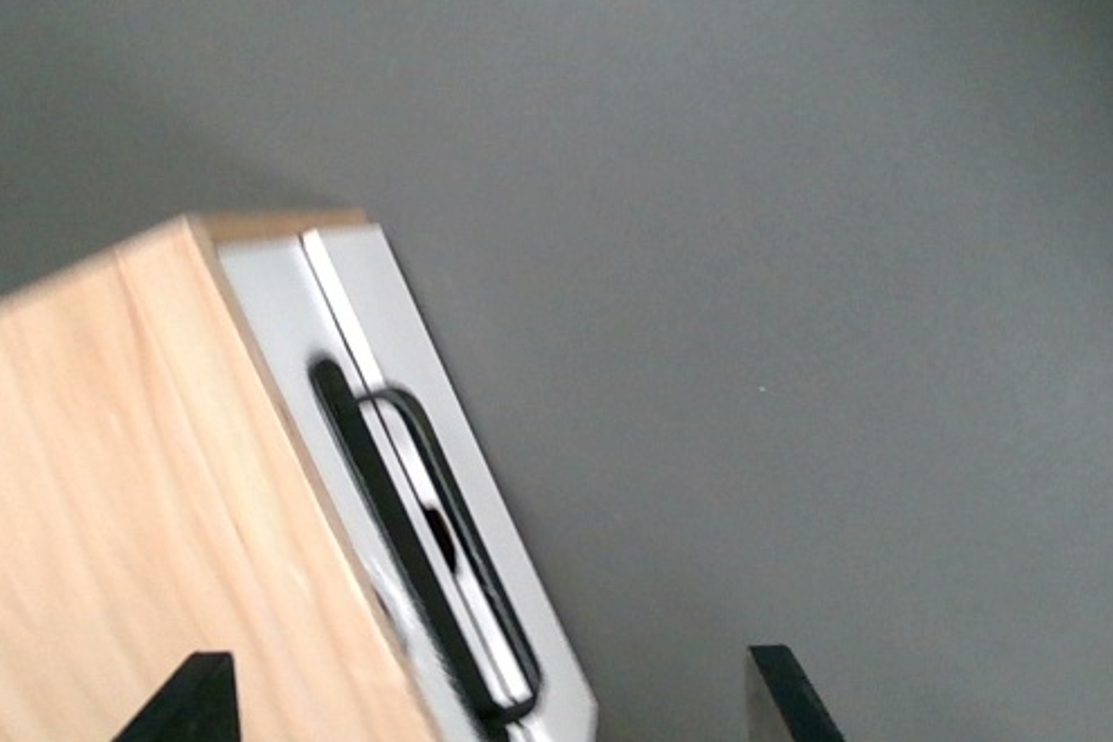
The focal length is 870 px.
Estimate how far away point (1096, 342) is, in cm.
48.6
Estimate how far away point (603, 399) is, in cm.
52.3
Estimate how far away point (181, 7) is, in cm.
50.6
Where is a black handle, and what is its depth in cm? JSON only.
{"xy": [340, 401], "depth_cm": 37.3}
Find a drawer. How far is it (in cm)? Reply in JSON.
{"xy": [324, 297], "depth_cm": 41.3}
